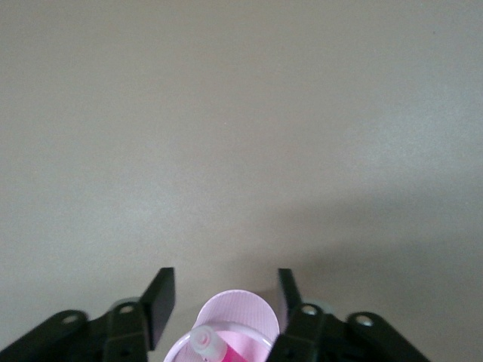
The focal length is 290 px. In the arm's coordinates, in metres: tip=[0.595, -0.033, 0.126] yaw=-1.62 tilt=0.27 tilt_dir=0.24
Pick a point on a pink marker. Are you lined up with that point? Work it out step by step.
Pink marker: at (207, 343)
Spot straight below the gripper: (243, 268)
Gap right in the picture: about -0.014 m
Gap up in the picture: about -0.034 m
Picture right, in the arm's axes = (cos(yaw), sin(yaw)) = (cos(-1.62), sin(-1.62)) = (-0.049, -0.999)
Picture up, in the arm's axes = (-sin(yaw), cos(yaw)) = (0.999, -0.049)
Move = gap right * picture right + gap up * picture up = -0.014 * (-0.049, -0.999) + (-0.034) * (0.999, -0.049) = (-0.033, 0.016) m
Target = tip + move = (0.595, -0.033) + (-0.033, 0.016) = (0.562, -0.017) m
Distance to move = sqrt((-0.033)^2 + 0.016^2) = 0.037 m
Lined up (within 0.02 m)? 0.037 >= 0.02, so no
